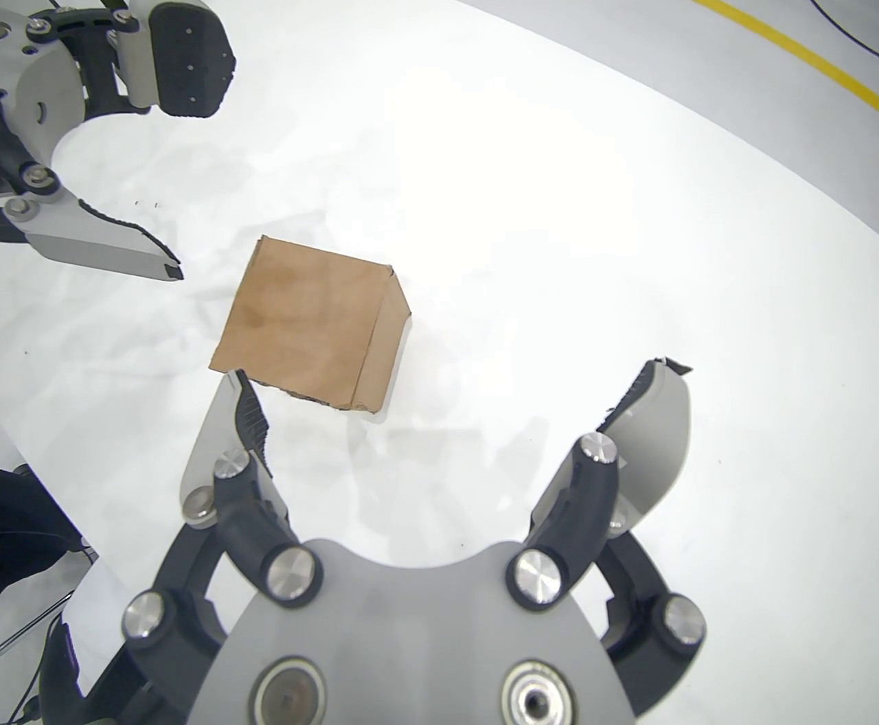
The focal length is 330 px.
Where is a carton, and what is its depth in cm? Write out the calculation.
Location: (310, 324)
Edge pixels: (295, 396), (336, 253)
Size in the image = √((336 - 295)² + (396 - 253)²) = 149 px
Real size ≈ 8.0 cm
Distance from the camera = focal length × real size / size in the image = 330 × 8.0 / 149 = 17.7 cm
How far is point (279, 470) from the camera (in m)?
0.24
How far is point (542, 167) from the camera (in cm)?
26.9
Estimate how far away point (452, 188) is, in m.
0.27
